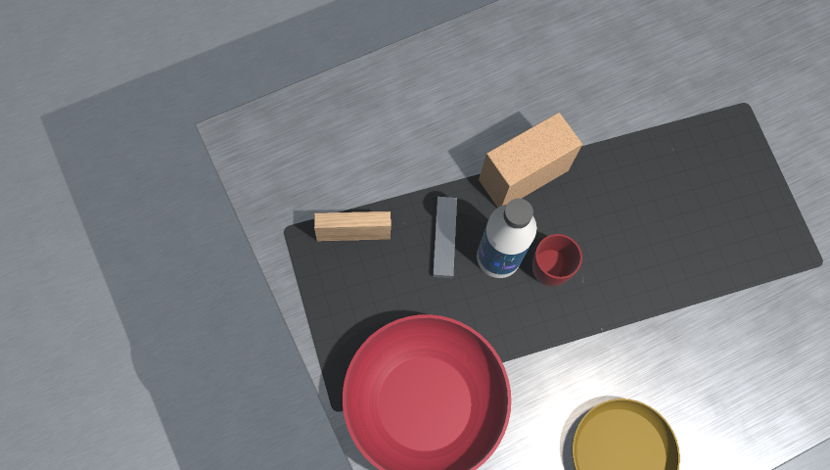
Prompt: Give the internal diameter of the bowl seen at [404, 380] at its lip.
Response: Approximately 7.1 inches

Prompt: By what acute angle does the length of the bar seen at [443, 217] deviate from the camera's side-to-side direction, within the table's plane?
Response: Approximately 87 degrees

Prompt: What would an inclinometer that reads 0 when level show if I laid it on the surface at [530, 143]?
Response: Approximately 0 degrees

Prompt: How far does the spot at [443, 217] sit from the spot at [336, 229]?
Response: Approximately 5.4 inches

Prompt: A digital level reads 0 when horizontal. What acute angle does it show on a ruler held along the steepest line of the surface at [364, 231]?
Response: Approximately 89 degrees

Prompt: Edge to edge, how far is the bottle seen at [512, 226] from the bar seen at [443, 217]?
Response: Approximately 1.1 inches

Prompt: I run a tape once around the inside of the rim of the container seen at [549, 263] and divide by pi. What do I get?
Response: Approximately 2.0 inches

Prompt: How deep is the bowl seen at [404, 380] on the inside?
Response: Approximately 1.9 inches

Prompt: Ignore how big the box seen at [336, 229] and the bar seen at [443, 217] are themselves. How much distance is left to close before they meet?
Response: Approximately 2.2 inches

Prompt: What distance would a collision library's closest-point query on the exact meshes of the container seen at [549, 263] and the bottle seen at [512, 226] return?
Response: Approximately 0.4 inches

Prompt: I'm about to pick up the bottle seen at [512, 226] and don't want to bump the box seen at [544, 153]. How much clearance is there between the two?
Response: Approximately 1.3 inches

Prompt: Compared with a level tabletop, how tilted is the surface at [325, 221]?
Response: Approximately 1 degree

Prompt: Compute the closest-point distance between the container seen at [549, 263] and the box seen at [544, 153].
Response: Approximately 2.7 inches

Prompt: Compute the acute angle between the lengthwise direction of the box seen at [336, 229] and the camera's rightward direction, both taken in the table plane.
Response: Approximately 2 degrees

